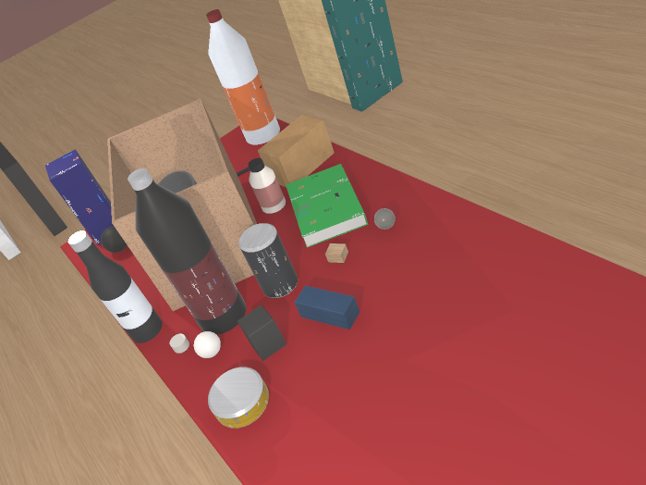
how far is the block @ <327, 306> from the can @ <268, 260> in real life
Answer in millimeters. Approximately 124 mm.
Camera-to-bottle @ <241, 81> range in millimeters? Looks like 1295 mm.
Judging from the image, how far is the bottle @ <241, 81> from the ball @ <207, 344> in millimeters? Around 631 mm.
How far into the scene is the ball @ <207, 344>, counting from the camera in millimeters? I'd say 933 mm.
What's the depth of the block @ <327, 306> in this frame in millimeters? Roughly 913 mm.
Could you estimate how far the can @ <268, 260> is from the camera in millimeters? Somewhere near 952 mm.
